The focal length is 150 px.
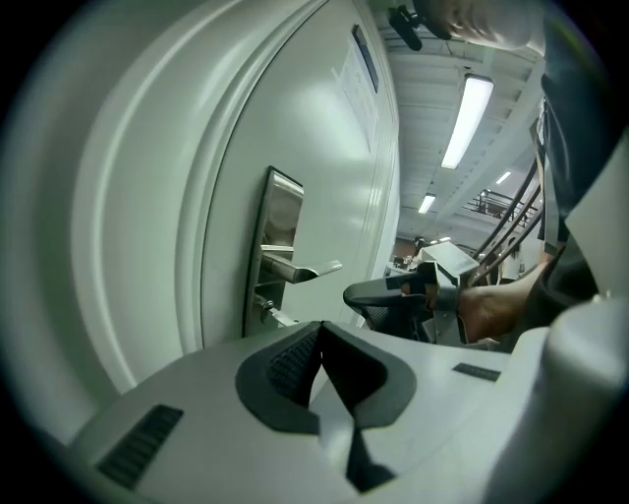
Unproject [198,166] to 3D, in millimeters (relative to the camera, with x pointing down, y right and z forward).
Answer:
(-75, -107, 102)

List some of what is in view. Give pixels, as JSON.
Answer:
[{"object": "key", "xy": [280, 316]}, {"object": "strip light", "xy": [467, 119]}]

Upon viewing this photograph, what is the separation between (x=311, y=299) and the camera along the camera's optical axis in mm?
363

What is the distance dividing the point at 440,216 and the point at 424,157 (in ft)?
7.166

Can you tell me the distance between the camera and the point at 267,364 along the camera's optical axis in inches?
2.17

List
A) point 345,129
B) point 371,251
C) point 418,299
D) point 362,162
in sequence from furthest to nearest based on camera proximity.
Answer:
point 371,251 > point 362,162 > point 345,129 > point 418,299

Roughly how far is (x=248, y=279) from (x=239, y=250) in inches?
1.74

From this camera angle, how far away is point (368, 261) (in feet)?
2.989

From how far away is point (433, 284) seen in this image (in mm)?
157

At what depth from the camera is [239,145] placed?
131 mm

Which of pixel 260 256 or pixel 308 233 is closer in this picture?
pixel 260 256

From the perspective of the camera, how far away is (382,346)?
0.067 m

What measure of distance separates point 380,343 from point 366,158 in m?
0.590

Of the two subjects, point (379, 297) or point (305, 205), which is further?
point (305, 205)

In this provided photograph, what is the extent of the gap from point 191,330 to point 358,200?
0.551 meters

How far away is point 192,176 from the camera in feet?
0.328

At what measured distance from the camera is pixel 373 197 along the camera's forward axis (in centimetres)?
68.0

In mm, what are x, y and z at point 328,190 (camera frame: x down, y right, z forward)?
(-136, 28, 322)
